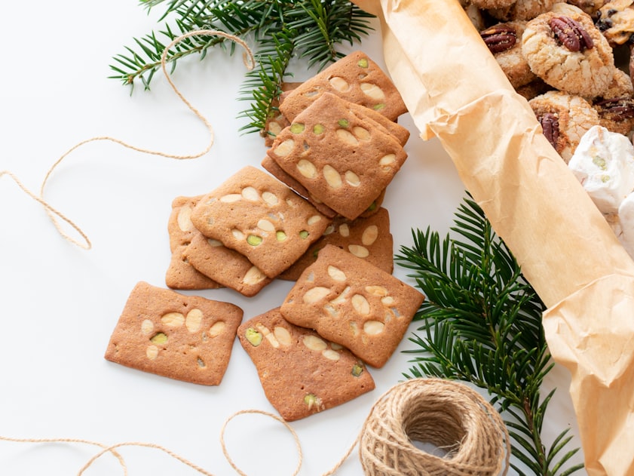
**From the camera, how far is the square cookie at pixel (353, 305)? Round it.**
About 0.56 m from the camera.

